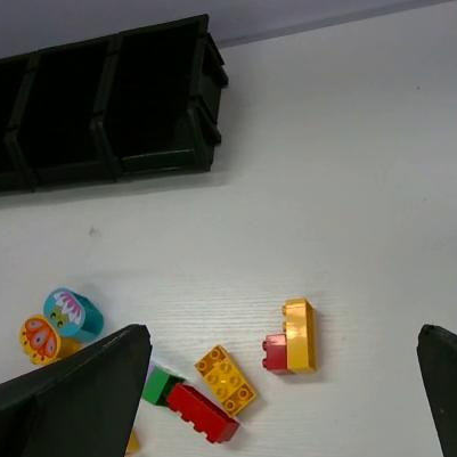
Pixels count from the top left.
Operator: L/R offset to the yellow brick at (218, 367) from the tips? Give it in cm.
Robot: Estimate: 6 cm left.
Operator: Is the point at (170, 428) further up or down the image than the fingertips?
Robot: In the image, the point at (170, 428) appears further down.
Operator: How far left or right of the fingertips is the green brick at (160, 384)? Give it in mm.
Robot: From here, 113 mm left.
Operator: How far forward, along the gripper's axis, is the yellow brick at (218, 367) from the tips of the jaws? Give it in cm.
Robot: 12 cm ahead.
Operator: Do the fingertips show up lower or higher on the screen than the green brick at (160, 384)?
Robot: In the camera image, the fingertips appear higher than the green brick at (160, 384).
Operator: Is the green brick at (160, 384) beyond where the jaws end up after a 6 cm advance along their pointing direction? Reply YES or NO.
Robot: YES
